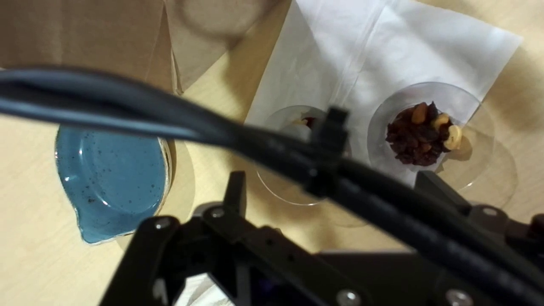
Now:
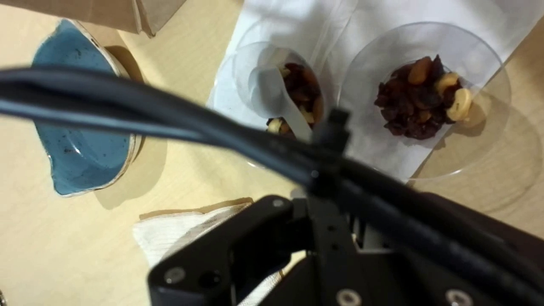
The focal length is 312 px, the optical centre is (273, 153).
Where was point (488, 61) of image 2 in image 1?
[468, 103]
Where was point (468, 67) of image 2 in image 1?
[454, 108]
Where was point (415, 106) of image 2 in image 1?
[418, 140]
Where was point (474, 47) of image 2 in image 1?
[457, 94]
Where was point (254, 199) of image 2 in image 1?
[282, 229]
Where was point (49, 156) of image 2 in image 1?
[74, 207]
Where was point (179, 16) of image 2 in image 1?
[207, 76]
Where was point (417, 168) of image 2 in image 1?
hidden
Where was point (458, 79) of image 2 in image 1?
[449, 118]
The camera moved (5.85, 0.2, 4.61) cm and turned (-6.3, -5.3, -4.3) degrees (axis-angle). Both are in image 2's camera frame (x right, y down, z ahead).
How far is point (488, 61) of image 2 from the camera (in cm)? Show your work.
Match in image 1: (468, 103)
Lens distortion: small
Corrected for the turn = (468, 103) rotated by (6.3, 5.3, 4.3) degrees = (521, 80)
Disparity in x = 521 - 488 = 33 px
Pixels from centre = 521 - 273 = 248 px
Depth = (focal length * move right - pixels from centre * move ahead) / disparity = (312 * 5.85 - 248 * 4.61) / 33 = (1825.2 - 1143.28) / 33 = 681.92 / 33 = 20.7 cm
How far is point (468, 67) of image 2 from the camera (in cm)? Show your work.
Match in image 1: (454, 108)
Lens distortion: small
Corrected for the turn = (454, 108) rotated by (6.3, 5.3, 4.3) degrees = (504, 84)
Disparity in x = 504 - 468 = 36 px
Pixels from centre = 504 - 273 = 231 px
Depth = (focal length * move right - pixels from centre * move ahead) / disparity = (312 * 5.85 - 231 * 4.61) / 36 = (1825.2 - 1064.91) / 36 = 760.29 / 36 = 21.1 cm
